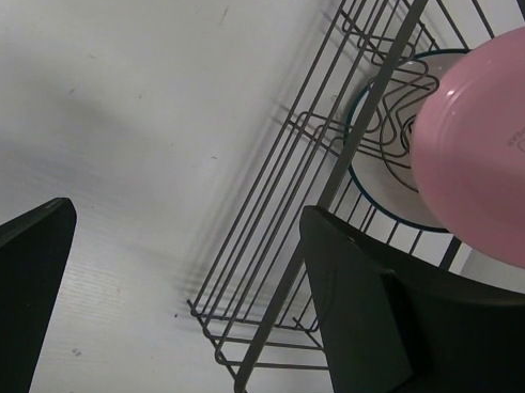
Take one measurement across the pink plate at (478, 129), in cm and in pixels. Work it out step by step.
Physical size ≈ 17.7 cm
Opposite edges: (477, 48), (477, 249)
Apparent size = 249 − 48 = 201 px
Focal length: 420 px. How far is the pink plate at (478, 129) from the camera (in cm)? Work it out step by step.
Depth = focal length × physical size / apparent size = 420 × 17.7 / 201 = 37.0 cm
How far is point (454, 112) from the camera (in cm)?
37.9
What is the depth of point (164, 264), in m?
0.364
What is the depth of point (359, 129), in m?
0.286
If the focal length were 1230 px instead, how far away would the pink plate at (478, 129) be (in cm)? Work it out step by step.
Depth = focal length × physical size / apparent size = 1230 × 17.7 / 201 = 108.3 cm
